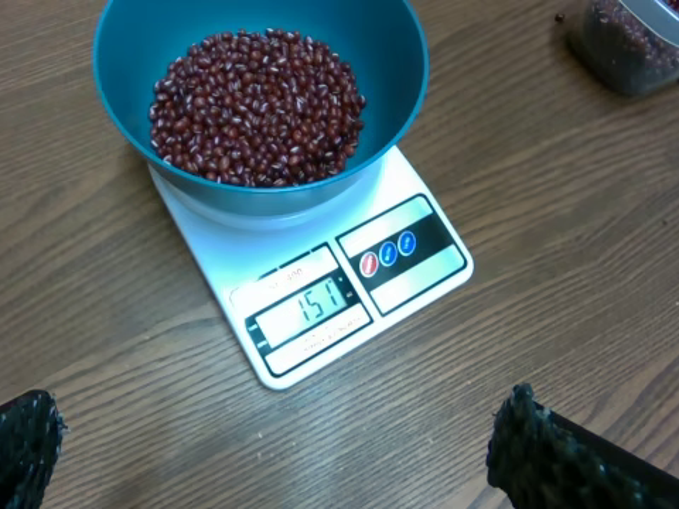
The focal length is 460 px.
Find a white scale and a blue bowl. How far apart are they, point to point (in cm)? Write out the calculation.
White scale: at (318, 275), depth: about 27.3 cm
Blue bowl: at (369, 28), depth: about 27.0 cm
Gap in the image plane: about 14.8 cm
Depth gap = 27.3 - 27.0 = 0.3 cm
Total distance = sqrt(gap in the image plane^2 + depth gap^2) = sqrt(14.8^2 + 0.3^2) = 14.8 cm
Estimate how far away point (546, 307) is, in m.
0.29
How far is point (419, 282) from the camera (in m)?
0.28
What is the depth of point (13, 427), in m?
0.08
